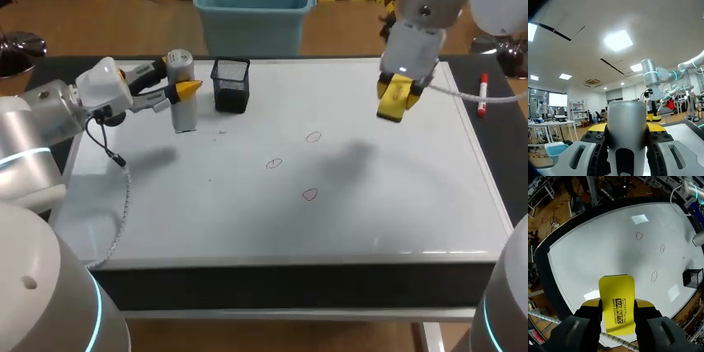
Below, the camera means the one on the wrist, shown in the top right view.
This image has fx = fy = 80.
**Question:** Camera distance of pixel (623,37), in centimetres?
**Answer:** The distance between the lens and pixel (623,37) is 162.4 cm.

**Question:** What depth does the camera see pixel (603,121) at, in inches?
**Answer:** The estimated depth of pixel (603,121) from the camera is 208.1 in.

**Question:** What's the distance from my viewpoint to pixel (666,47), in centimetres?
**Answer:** In this image, the depth of pixel (666,47) is roughly 193.3 cm.

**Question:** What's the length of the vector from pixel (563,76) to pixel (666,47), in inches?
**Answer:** The segment joining pixel (563,76) and pixel (666,47) has a length of 178.3 in.

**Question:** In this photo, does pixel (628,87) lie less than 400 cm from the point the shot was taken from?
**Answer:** nope

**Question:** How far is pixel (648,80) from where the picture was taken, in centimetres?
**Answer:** Looking through the camera, pixel (648,80) is about 43.8 cm away.

